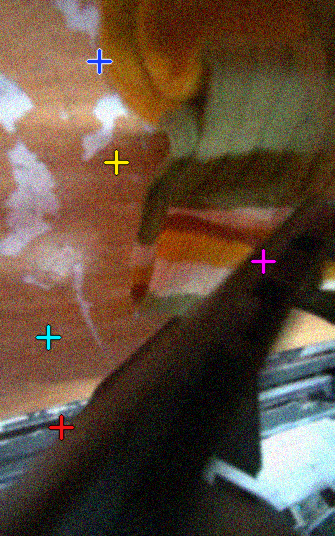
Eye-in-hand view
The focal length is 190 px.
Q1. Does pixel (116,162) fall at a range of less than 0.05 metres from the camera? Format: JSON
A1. {"answer": false}

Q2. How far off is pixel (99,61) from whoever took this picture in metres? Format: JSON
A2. {"answer_m": 0.056}

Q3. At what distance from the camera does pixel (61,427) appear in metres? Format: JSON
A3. {"answer_m": 0.126}

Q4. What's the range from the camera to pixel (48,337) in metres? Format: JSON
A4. {"answer_m": 0.091}

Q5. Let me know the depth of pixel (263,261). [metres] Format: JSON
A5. {"answer_m": 0.073}

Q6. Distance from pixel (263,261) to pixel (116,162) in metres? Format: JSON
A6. {"answer_m": 0.063}

